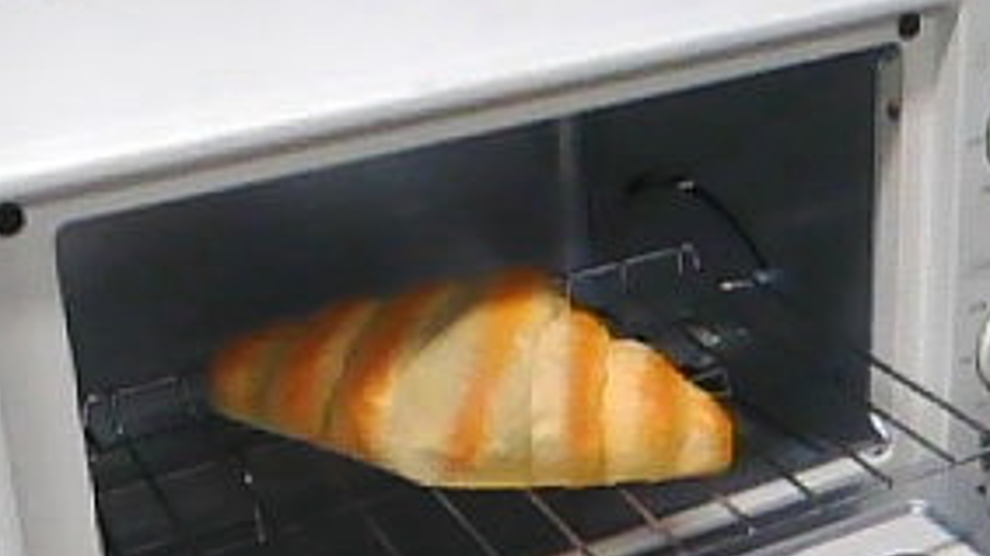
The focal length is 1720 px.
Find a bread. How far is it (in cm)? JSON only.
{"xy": [449, 382], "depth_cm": 47.2}
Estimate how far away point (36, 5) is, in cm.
52.8
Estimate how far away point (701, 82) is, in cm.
47.2
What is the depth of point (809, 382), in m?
0.594
